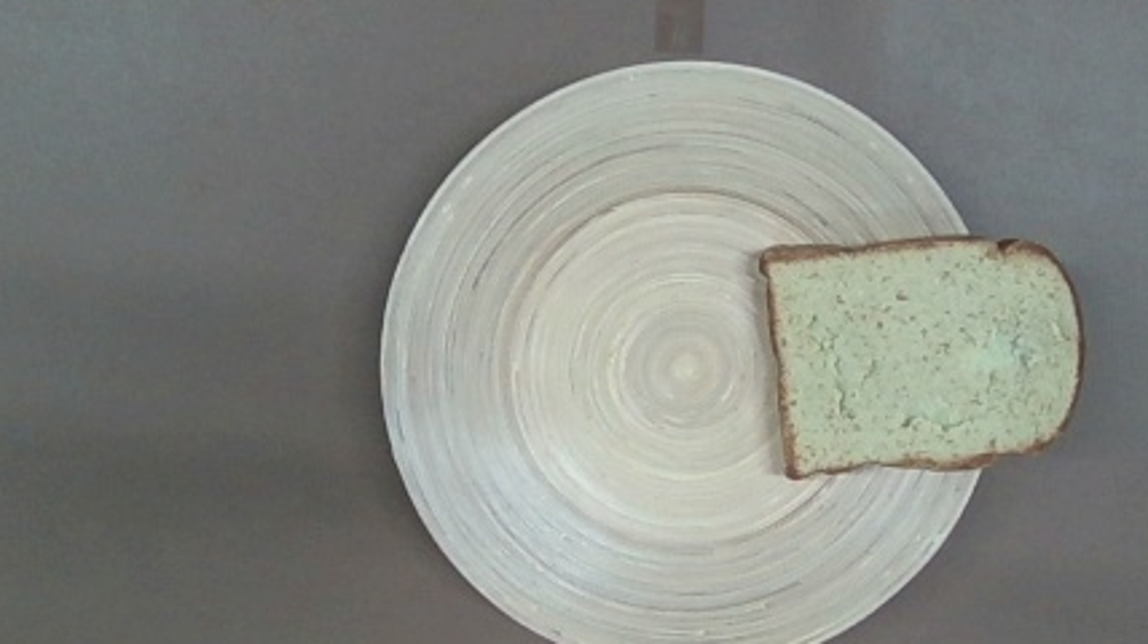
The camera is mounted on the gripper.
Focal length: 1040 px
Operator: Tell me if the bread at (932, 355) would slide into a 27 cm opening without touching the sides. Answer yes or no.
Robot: Yes
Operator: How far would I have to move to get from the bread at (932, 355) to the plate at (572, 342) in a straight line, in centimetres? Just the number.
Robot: 17.5
